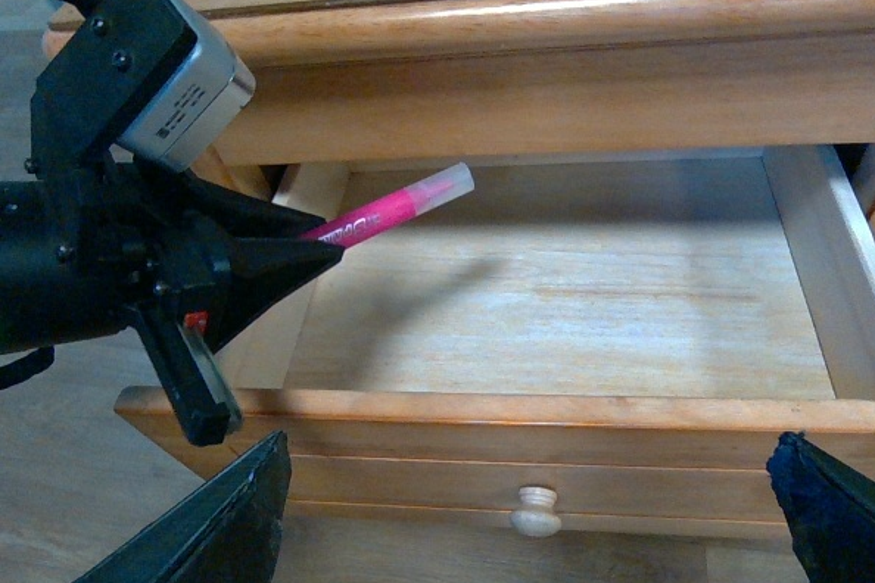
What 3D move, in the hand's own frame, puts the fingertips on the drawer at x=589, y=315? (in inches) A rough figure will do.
right 3 in; down 5 in; forward 10 in

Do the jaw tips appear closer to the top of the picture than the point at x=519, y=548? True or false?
true

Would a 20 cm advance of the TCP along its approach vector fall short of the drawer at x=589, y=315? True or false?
true

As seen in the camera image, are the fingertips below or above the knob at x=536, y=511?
above

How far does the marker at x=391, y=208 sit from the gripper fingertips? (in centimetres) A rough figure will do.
22 cm

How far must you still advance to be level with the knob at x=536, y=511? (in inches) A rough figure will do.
4 in

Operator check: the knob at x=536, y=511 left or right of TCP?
right

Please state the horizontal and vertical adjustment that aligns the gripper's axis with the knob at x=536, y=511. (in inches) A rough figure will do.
right 1 in; down 6 in

